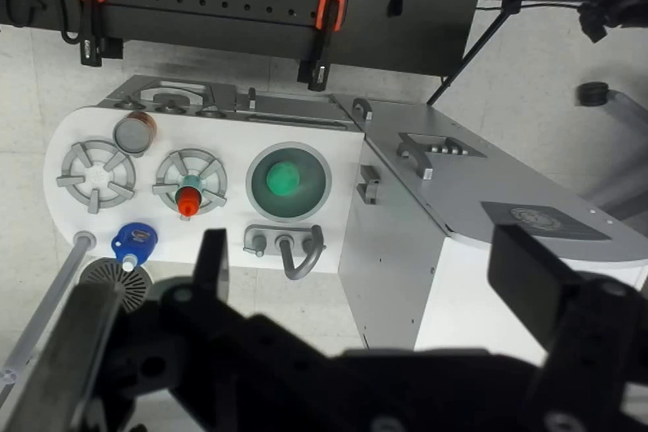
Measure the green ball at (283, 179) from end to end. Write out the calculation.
Actual span ≈ 6.7 cm
Opposite edges: (283, 162), (283, 195)
Span in the image = 195 - 162 = 33 px
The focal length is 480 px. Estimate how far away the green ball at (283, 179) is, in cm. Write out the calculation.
Distance from the camera = focal length × actual span / span in the image = 480 × 6.7 / 33 = 97.5 cm
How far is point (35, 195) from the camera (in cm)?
142.6
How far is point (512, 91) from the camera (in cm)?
137.2
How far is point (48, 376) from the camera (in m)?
0.088
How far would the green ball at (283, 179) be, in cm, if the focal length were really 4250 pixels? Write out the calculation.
Distance from the camera = focal length × actual span / span in the image = 4250 × 6.7 / 33 = 862.9 cm
